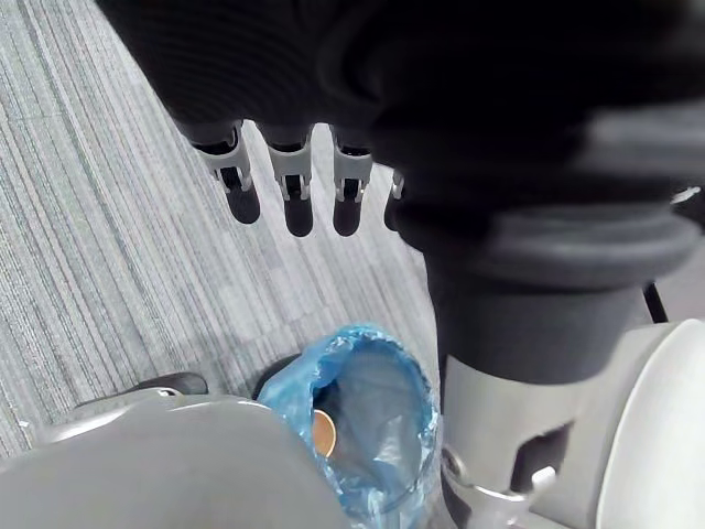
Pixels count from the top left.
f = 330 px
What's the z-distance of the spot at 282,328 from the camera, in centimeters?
I'd estimate 63.1 centimeters.
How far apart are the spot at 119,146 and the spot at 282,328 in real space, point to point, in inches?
roughly 16.0 inches
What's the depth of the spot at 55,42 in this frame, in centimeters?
I'd estimate 52.4 centimeters.
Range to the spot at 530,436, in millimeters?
I'd say 80 millimeters.
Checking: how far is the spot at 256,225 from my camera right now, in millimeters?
The camera is 639 millimeters from the spot at 256,225.
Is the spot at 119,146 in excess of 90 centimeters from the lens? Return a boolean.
False
